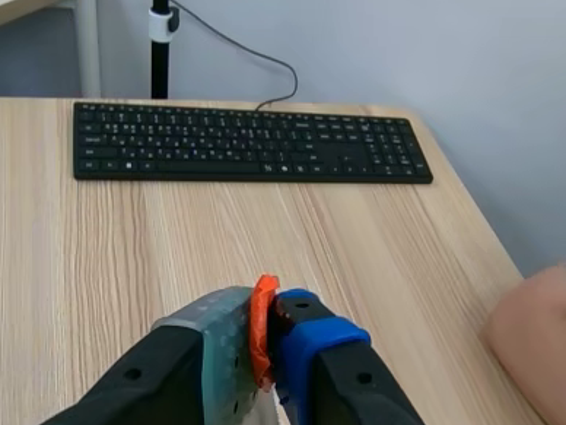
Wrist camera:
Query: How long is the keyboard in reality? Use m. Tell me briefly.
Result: Along its longest axis, the keyboard measures 0.403 meters.
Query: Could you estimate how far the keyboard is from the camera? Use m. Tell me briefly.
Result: The estimated depth of the keyboard from the camera is 0.611 meters.
